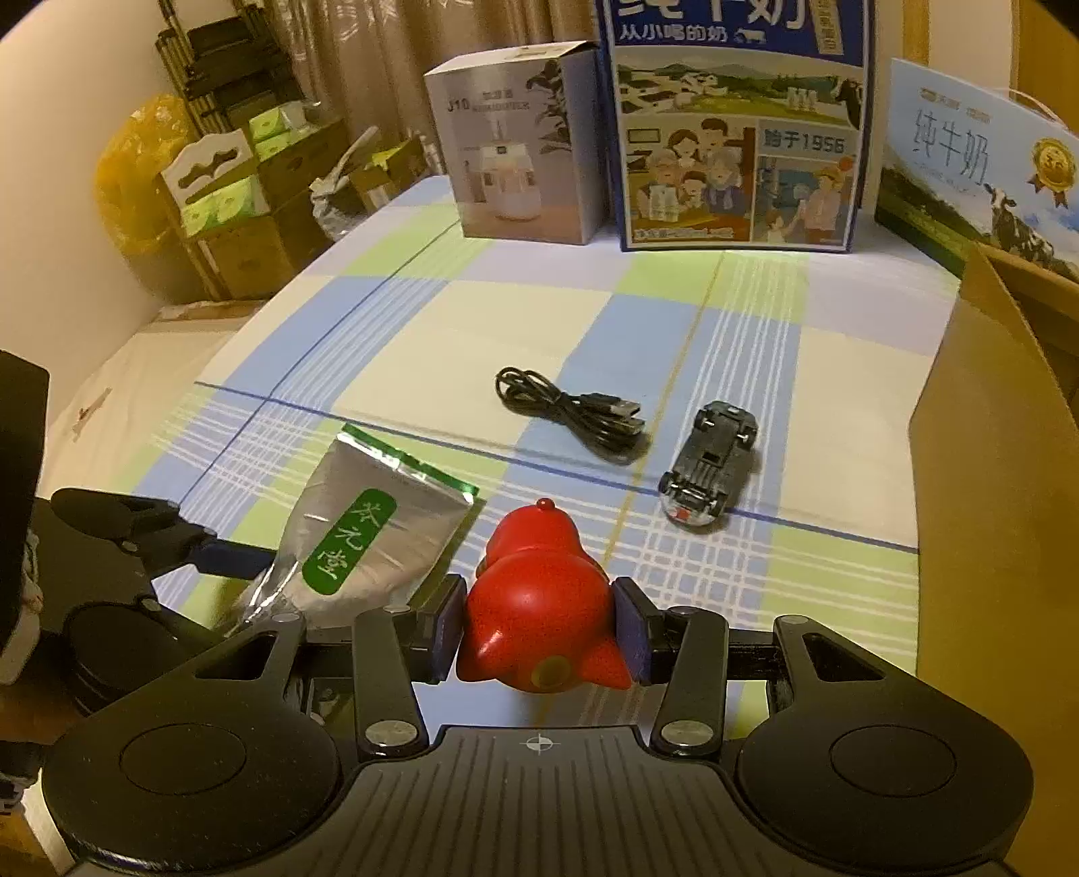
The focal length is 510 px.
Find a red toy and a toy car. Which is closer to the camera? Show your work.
Red toy: at (541, 604), depth ≈ 11.9 cm
Toy car: at (713, 464), depth ≈ 23.2 cm
Compare the depths: 11.9 < 23.2
Closer to the camera: red toy
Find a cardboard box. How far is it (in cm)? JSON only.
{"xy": [514, 114], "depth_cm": 34.4}
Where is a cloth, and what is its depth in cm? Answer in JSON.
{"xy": [395, 333], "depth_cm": 37.8}
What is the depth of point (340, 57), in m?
1.18
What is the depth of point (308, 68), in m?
1.24
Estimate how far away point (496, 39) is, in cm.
105.0
